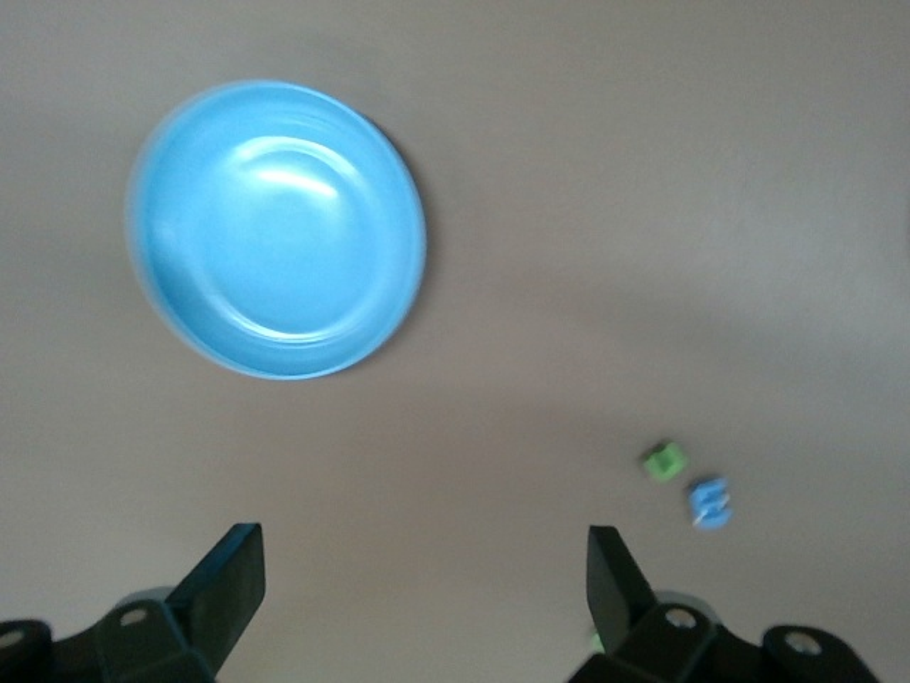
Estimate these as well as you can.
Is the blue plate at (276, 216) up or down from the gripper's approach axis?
up
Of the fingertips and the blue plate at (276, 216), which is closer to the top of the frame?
the blue plate at (276, 216)
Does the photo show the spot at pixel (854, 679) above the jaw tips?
no
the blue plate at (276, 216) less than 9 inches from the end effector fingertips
no
